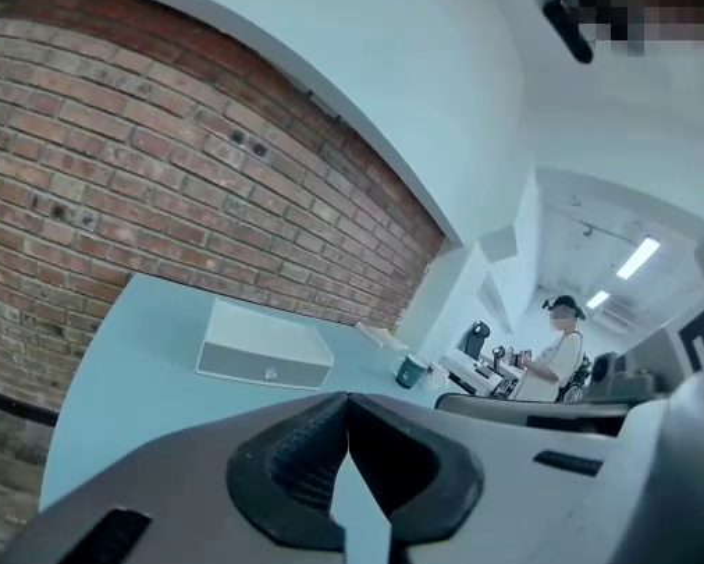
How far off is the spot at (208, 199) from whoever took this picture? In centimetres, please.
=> 46.8cm from the camera.
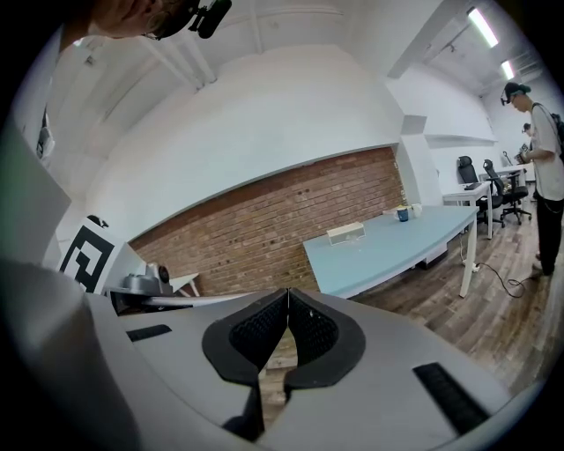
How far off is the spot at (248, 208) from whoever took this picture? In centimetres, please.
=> 120.0cm from the camera.
